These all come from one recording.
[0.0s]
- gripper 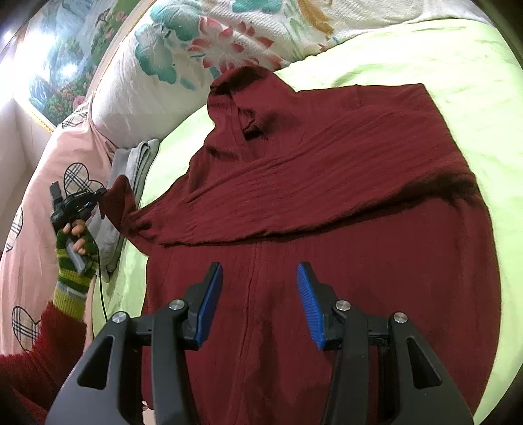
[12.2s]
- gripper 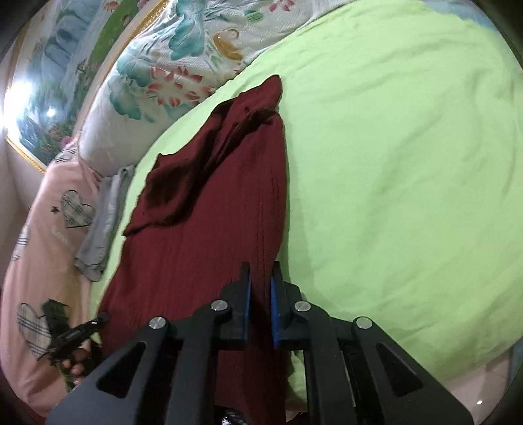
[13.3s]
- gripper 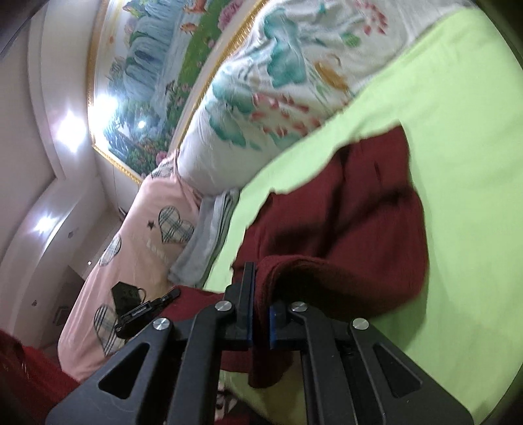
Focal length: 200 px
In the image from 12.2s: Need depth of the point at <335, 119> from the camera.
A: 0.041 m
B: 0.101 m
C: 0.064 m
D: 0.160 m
D

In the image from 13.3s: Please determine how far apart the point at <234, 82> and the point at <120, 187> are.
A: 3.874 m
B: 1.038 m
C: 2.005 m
C

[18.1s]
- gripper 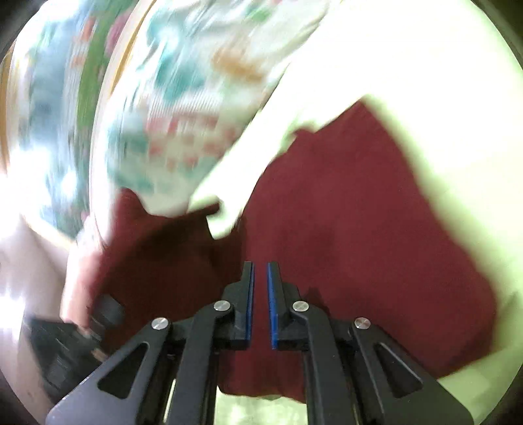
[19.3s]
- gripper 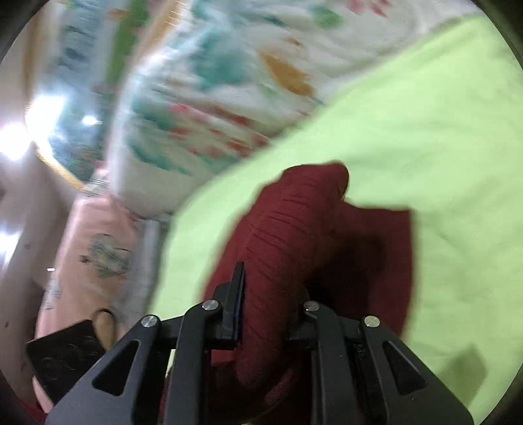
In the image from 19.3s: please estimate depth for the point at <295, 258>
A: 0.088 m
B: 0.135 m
A

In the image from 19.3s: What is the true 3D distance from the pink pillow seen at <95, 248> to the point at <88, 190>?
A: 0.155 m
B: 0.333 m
B

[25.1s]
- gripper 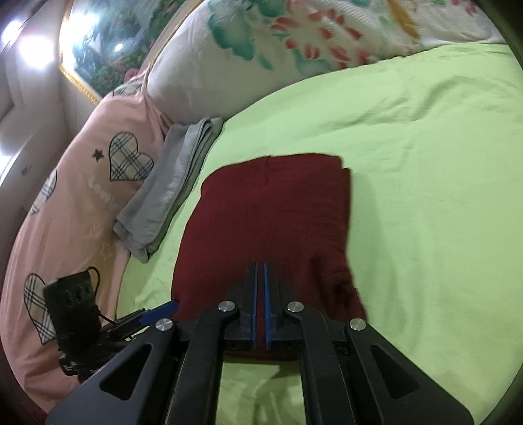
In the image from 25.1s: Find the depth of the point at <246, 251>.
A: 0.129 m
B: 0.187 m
B

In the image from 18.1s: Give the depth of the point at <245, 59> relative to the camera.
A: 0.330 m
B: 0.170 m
A

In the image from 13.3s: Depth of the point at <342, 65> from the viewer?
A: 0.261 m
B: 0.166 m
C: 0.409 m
C

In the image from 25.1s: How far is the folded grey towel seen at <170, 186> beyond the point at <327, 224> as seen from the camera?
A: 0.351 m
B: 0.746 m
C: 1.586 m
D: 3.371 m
A

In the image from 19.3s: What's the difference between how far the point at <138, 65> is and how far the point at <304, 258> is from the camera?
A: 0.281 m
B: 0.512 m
A

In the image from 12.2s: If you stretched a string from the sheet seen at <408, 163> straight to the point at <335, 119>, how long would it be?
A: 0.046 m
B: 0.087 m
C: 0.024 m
B

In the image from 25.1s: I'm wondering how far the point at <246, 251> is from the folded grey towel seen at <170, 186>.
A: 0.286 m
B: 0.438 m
B

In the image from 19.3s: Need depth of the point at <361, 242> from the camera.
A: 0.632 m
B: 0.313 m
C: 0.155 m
C

